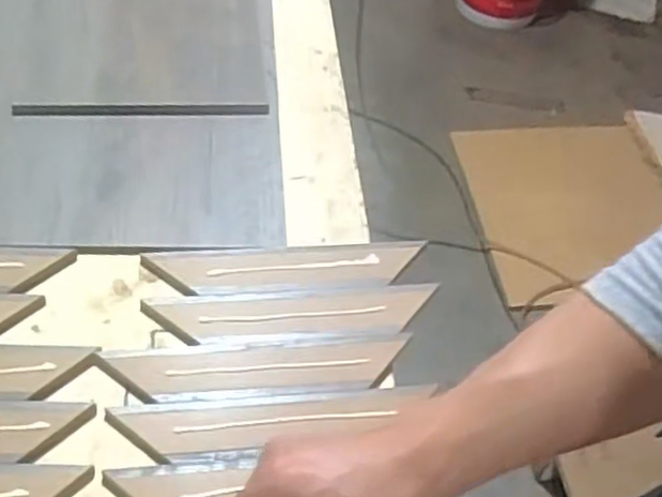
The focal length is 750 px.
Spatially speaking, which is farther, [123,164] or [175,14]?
[175,14]

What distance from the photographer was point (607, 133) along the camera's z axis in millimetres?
2176

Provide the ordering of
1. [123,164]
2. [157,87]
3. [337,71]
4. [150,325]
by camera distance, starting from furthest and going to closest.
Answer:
[337,71] > [157,87] > [123,164] > [150,325]

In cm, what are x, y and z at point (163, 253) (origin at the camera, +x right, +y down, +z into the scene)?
(-13.3, 0.4, 58.3)

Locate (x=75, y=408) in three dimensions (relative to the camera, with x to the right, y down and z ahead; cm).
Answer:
(-17.2, 10.7, 48.5)

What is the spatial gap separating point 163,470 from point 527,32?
2.50m

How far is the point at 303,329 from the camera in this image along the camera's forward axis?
0.55 meters

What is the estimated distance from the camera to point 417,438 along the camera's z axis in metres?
0.38

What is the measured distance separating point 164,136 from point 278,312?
0.23m

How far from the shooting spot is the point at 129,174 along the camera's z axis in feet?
2.07

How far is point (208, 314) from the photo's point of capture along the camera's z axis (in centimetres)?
54.7

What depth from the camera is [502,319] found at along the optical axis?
63.79 inches

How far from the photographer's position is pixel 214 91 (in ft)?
2.34

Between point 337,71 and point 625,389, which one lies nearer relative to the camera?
point 625,389

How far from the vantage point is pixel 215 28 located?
79.2cm

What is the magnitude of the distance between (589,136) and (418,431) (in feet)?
6.34

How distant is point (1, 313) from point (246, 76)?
0.34m

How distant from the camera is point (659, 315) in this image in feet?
1.16

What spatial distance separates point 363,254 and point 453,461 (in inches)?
10.20

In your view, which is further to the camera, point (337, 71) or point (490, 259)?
point (490, 259)

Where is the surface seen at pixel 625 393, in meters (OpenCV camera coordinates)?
(0.140, 0.070, 0.363)

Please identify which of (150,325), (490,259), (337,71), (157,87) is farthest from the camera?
(490,259)

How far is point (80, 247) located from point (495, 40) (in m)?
2.25
